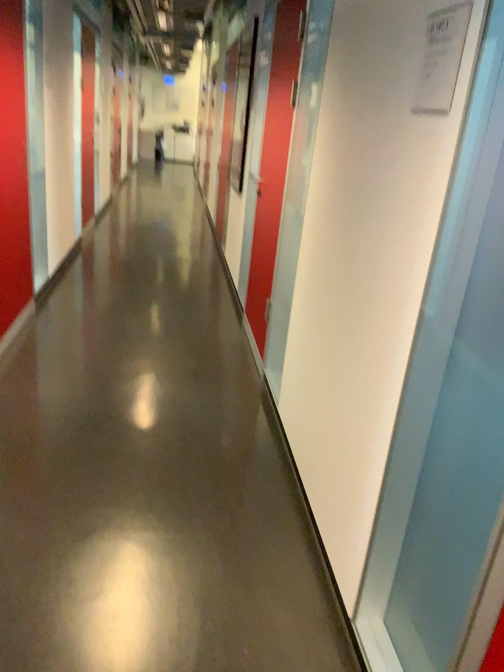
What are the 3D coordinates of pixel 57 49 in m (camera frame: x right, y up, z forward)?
(-1.46, 2.10, 4.21)

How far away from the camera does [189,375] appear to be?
3.28m

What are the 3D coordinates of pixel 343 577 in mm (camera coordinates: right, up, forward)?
(289, -774, 1738)

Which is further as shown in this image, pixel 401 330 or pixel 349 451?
pixel 349 451

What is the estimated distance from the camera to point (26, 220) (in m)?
3.44

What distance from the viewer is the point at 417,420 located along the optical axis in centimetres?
140

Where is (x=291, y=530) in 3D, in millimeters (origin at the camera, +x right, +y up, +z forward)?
(152, -760, 2105)

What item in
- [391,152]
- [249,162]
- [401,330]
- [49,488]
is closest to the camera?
[401,330]

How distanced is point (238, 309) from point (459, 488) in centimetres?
301

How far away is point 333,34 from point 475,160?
123 cm

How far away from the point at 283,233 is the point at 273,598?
179 cm

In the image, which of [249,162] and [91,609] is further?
[249,162]

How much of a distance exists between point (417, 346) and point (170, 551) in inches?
46.0

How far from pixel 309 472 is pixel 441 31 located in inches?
57.9

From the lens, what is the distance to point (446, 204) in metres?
1.23

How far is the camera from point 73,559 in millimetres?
1860

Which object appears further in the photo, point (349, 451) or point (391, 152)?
point (349, 451)

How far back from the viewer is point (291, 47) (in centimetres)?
289

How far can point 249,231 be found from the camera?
3938 mm

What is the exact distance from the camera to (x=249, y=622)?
1711 millimetres

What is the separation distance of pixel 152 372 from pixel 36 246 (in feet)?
4.37

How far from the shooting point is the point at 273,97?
3365mm

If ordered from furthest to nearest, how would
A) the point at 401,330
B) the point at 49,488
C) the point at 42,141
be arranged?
the point at 42,141 > the point at 49,488 > the point at 401,330
